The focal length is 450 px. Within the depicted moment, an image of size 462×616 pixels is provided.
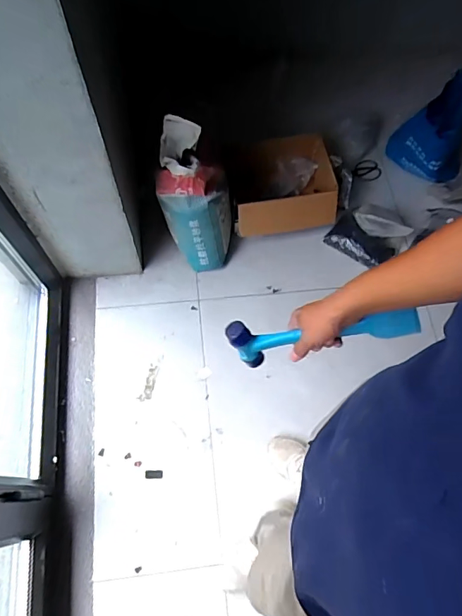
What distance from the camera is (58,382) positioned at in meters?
1.423

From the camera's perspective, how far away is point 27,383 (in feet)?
4.626

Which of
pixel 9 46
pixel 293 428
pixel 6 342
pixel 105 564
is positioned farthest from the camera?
pixel 6 342

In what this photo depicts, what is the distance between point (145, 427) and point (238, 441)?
286mm

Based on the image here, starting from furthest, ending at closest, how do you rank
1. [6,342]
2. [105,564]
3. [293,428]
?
[6,342] > [293,428] > [105,564]

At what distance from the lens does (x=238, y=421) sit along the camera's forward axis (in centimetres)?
141.4

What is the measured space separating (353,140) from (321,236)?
39.7 centimetres

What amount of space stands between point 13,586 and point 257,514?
2.156 feet

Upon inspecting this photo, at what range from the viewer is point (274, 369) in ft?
4.748

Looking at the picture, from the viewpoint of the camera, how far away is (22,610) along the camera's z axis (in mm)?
1145

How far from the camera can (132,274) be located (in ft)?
5.144

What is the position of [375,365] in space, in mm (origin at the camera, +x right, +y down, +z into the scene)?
(448, 176, 1399)

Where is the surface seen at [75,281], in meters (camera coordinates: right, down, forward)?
(-0.528, -0.089, 1.534)

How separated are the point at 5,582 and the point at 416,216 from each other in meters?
1.732

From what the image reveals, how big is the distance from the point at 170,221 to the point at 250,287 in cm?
35.7

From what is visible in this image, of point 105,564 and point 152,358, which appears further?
point 152,358

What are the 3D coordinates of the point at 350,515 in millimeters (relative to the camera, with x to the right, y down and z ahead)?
(90, 155, 342)

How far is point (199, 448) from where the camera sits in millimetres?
1375

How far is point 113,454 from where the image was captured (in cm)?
135.4

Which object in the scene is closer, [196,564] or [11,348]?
[196,564]

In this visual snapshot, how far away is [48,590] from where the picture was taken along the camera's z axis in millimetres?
1173

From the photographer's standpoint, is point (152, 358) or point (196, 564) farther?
point (152, 358)

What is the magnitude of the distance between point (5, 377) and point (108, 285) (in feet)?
1.723
